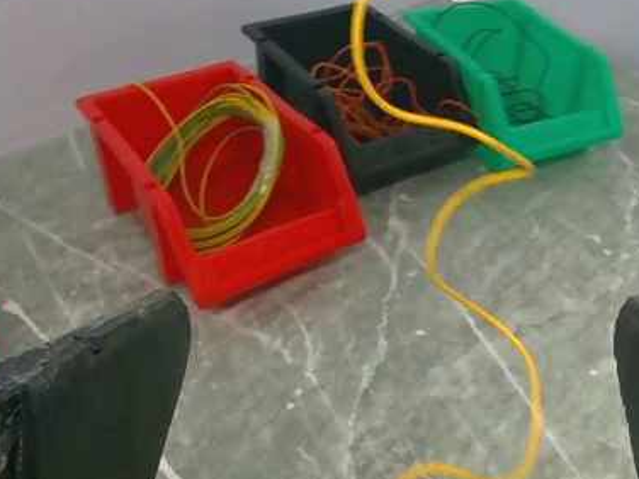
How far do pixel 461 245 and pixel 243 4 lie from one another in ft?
1.117

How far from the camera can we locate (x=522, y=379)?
42.3cm

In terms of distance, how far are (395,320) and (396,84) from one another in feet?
0.824

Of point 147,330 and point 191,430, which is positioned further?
point 191,430

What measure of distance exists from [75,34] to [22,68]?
0.159ft

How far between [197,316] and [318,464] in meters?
0.133

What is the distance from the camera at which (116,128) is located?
53.6cm

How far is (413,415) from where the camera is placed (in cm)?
40.7

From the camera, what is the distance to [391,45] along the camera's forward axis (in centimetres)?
62.5

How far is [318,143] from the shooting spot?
48.3cm

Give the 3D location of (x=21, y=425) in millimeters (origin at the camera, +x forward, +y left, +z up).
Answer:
(96, 36, -23)

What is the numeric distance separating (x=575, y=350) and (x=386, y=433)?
0.132 m

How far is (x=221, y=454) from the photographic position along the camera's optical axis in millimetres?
395

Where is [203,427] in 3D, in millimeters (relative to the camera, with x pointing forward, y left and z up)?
(408, 60, -101)

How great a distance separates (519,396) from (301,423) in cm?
12.4

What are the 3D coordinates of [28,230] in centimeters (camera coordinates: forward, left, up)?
(54.3, 19.9, 0.7)

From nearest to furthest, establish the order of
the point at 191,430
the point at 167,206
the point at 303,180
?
1. the point at 191,430
2. the point at 167,206
3. the point at 303,180

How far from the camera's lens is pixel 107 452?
0.393ft

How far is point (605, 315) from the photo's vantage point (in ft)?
1.507

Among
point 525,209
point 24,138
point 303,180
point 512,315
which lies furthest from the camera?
point 24,138

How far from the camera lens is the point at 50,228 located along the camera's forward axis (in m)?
0.545

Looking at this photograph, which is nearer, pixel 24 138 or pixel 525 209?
pixel 525 209
